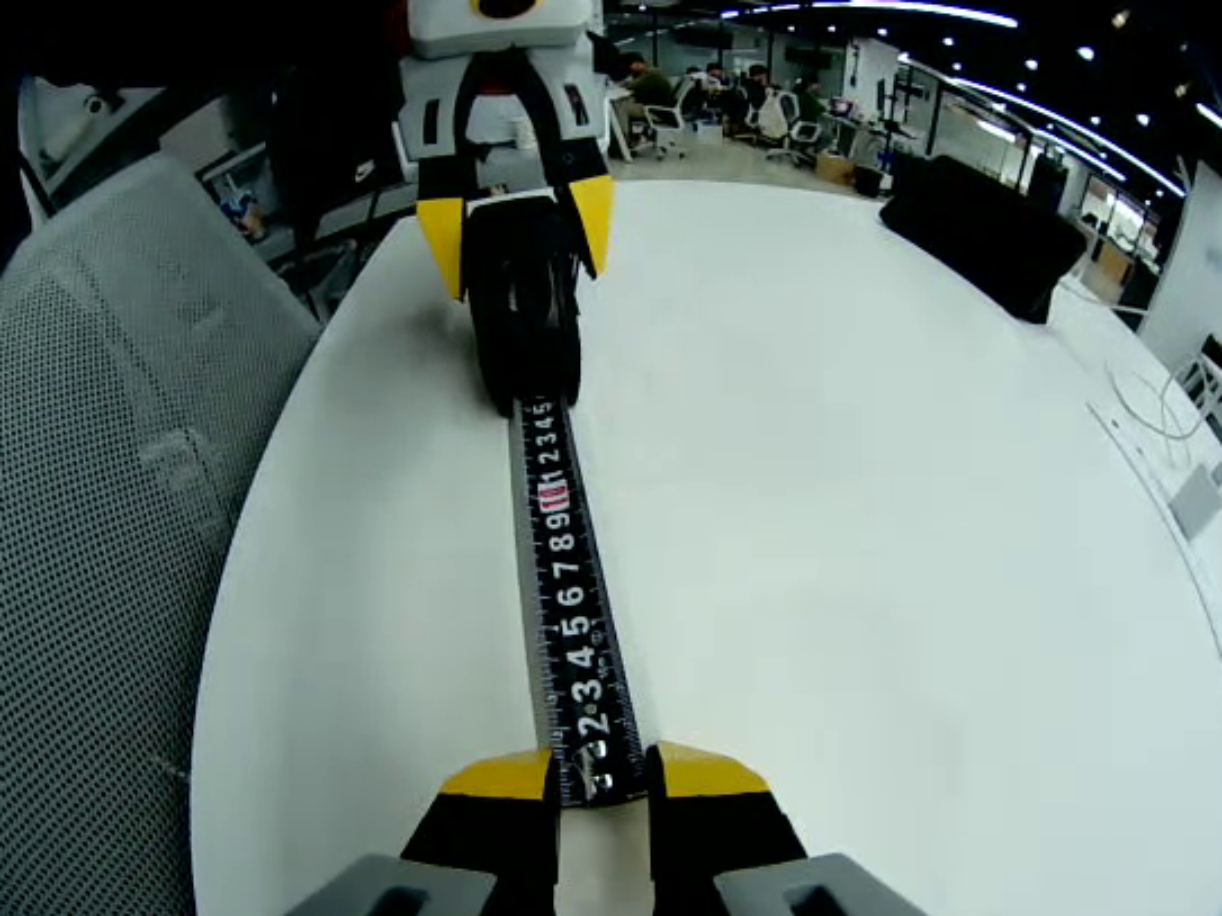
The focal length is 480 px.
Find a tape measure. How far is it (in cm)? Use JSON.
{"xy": [579, 669], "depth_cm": 13.4}
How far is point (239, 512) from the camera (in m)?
0.213
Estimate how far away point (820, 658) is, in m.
0.137
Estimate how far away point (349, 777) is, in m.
0.121
